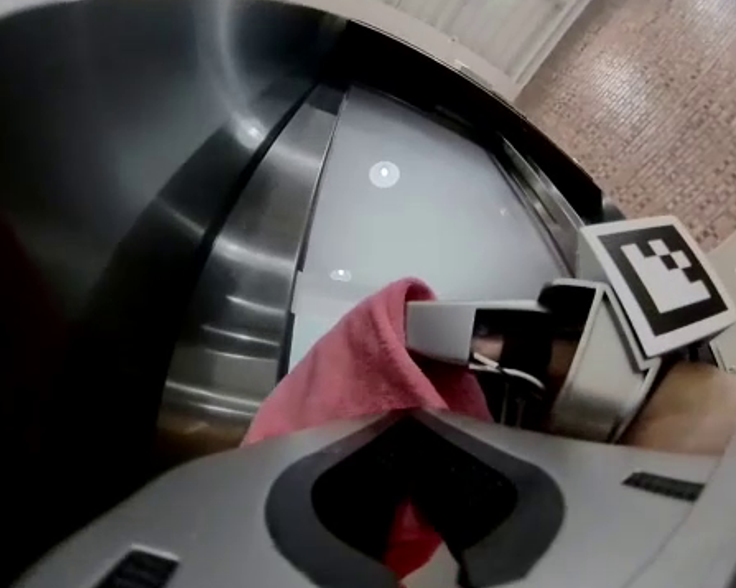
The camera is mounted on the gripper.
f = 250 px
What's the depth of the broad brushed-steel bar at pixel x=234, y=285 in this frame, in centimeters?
23 centimeters.
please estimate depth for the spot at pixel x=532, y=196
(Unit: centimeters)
I'd say 72 centimeters.
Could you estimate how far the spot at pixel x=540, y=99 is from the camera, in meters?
The camera is 2.23 meters from the spot at pixel x=540, y=99.
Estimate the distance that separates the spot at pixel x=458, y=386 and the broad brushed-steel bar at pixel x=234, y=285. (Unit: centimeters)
Around 22 centimeters.
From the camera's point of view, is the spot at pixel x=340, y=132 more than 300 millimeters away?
Yes.
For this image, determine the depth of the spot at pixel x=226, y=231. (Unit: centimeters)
It's roughly 26 centimeters from the lens.
